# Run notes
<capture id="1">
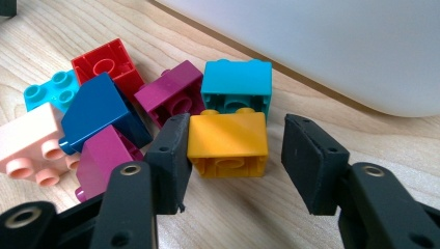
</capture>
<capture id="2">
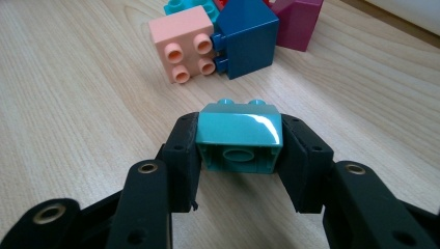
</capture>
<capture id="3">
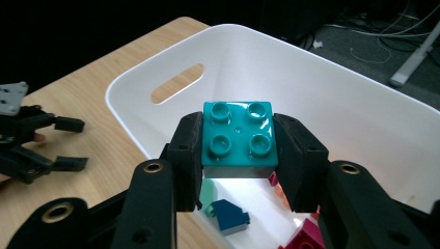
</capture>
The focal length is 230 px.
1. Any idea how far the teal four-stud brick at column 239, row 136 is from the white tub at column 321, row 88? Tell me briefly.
Estimated: 173 mm.
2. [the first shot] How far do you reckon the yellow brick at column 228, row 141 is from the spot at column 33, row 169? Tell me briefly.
Best guess: 93 mm.
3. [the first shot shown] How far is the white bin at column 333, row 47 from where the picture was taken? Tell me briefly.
That's 98 mm.
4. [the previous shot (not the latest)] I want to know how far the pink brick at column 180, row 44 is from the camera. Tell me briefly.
Around 117 mm.
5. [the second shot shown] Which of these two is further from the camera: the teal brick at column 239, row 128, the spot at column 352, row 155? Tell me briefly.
That's the spot at column 352, row 155.
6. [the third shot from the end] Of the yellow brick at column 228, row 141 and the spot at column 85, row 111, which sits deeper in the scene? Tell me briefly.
The spot at column 85, row 111 lies farther out.
